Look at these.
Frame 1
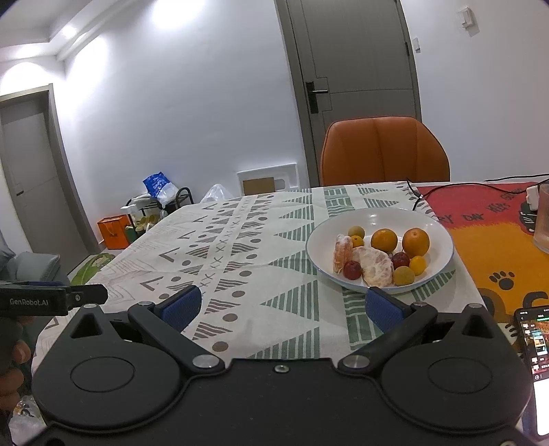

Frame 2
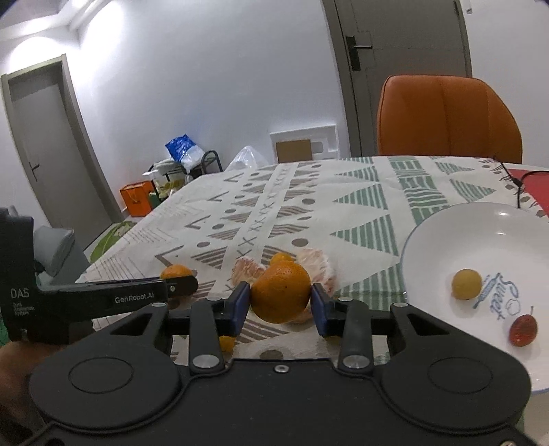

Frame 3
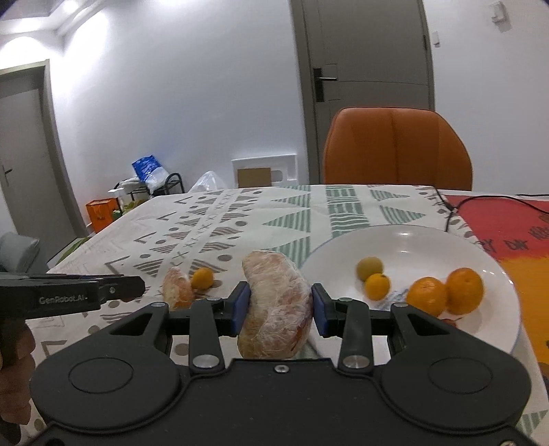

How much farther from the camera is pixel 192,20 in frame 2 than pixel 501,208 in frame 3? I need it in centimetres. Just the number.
95
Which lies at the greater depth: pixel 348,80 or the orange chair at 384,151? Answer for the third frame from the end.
pixel 348,80
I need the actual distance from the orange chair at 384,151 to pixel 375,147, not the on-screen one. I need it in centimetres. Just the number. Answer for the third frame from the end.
4
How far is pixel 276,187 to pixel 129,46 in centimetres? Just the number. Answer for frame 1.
189
